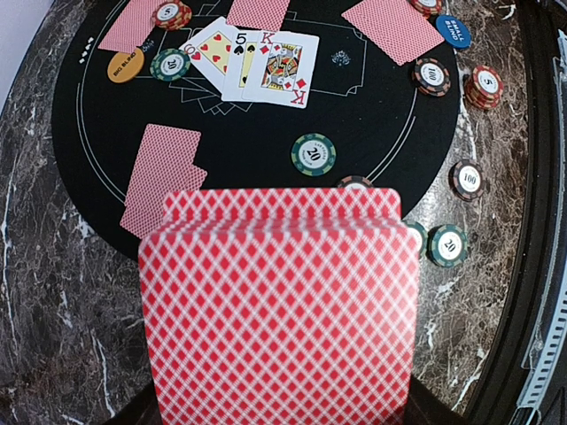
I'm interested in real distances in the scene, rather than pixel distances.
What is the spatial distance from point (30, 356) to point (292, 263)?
44.1 cm

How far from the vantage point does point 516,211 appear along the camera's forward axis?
25.3 centimetres

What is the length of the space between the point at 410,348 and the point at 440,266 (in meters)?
0.226

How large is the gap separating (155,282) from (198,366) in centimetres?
2.2

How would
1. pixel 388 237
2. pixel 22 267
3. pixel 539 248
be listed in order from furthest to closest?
pixel 22 267
pixel 539 248
pixel 388 237

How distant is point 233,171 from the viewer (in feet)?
0.905

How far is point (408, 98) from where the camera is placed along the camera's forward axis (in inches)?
10.56

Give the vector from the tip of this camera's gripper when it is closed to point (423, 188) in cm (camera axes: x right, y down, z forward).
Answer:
(13.6, -7.8, 16.9)

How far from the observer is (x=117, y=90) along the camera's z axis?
293mm

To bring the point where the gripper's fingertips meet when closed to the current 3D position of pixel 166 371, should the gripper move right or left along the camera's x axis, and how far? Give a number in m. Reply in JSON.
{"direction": "left", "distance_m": 0.028}

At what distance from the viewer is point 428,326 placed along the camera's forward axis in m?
0.255

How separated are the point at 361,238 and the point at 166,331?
0.047 metres

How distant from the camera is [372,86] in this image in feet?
0.892

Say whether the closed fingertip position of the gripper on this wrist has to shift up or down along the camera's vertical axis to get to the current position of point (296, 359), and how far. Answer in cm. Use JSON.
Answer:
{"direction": "up", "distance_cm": 2.2}

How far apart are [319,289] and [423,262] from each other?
23.7 cm

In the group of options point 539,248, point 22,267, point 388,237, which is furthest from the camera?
point 22,267

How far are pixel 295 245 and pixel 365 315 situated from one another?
2.2 centimetres

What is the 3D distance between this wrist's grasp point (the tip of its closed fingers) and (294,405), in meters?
0.031

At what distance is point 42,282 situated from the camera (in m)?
0.288

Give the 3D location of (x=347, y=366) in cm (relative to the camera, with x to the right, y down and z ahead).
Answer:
(1.6, 3.5, 6.2)

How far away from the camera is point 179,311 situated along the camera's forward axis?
6.2cm

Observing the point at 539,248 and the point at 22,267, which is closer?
the point at 539,248

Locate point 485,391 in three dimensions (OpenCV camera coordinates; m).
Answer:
(0.235, 0.199, 0.242)

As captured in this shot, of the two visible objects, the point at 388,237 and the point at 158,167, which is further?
the point at 158,167

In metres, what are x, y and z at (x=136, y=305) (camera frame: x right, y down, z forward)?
(-0.141, 0.093, 0.277)

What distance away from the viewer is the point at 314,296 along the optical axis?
0.202 ft

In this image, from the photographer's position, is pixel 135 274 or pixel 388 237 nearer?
pixel 388 237
